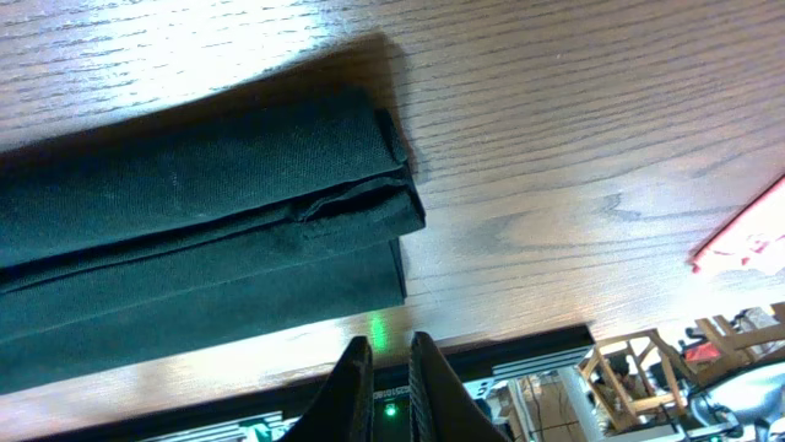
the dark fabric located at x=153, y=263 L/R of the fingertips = Left.
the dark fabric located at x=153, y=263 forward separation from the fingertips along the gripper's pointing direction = 7 centimeters.
